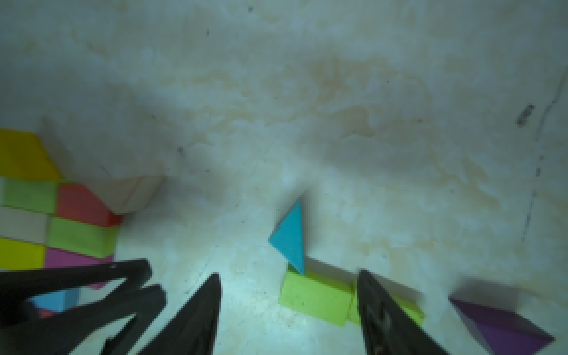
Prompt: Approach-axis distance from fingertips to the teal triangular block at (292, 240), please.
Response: 0.060 meters

